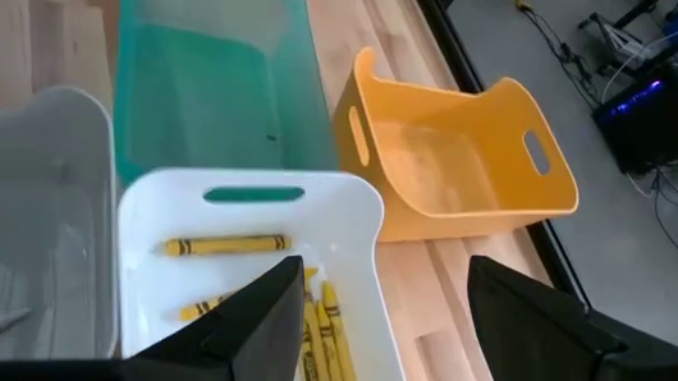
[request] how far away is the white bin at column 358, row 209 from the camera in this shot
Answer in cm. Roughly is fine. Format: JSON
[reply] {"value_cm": 25}
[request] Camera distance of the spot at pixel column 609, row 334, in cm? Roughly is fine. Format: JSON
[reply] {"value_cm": 6}
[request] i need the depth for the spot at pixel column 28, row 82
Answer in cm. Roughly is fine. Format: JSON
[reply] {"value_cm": 27}
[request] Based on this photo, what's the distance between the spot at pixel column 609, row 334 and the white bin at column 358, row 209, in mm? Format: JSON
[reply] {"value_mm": 193}
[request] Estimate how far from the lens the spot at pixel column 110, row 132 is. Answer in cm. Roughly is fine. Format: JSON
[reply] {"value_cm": 19}
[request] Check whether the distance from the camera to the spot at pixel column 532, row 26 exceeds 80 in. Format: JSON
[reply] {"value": true}
